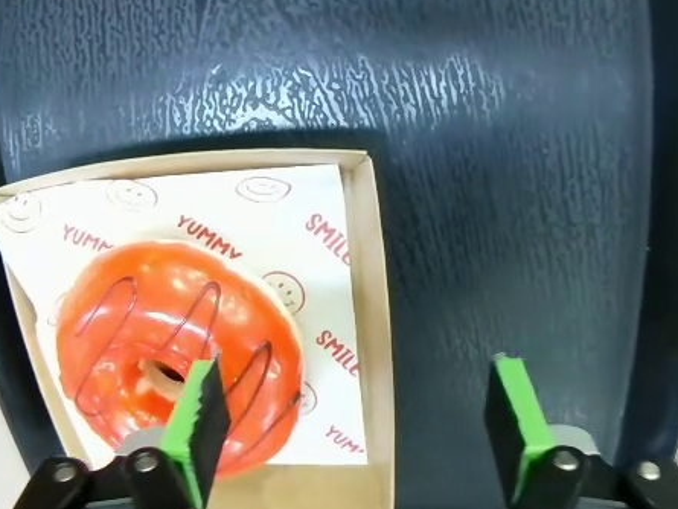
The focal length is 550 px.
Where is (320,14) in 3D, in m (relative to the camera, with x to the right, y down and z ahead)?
(-0.006, -0.078, 0.169)

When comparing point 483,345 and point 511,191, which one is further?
point 483,345

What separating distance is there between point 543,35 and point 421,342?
4.65 inches

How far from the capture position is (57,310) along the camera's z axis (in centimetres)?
17.7

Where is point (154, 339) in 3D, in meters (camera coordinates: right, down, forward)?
(-0.061, 0.028, 0.175)

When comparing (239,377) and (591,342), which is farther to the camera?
(591,342)

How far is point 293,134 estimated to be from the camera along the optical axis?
183mm

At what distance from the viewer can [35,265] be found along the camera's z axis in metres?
0.171

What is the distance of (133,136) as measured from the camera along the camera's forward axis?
18.7 cm

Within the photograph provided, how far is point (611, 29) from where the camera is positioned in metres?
0.160

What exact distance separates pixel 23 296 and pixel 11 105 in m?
0.076

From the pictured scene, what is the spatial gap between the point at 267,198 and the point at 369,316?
0.051m

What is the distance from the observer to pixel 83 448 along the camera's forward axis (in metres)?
0.201

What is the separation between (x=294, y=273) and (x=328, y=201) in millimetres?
27

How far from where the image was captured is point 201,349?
0.174 m

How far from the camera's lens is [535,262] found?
0.190 metres

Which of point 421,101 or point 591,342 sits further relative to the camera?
point 591,342

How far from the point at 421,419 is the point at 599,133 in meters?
0.130

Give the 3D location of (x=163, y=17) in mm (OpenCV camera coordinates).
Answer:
(-61, -81, 173)

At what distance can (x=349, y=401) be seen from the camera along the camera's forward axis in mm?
192

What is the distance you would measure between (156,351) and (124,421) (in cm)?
3.4
